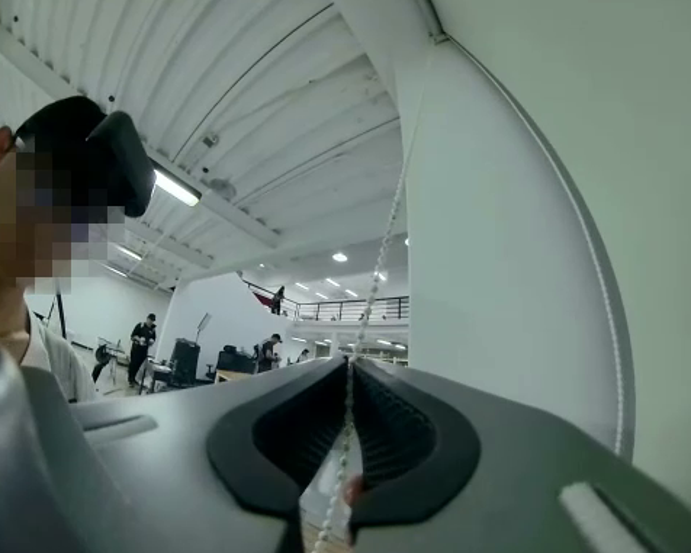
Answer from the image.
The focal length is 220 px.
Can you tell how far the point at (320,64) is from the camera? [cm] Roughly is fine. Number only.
82

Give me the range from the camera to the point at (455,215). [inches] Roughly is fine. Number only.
9

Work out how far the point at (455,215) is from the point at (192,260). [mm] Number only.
3822

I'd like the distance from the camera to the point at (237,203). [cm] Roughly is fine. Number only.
196

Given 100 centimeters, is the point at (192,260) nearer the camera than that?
no

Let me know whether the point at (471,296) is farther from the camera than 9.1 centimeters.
yes

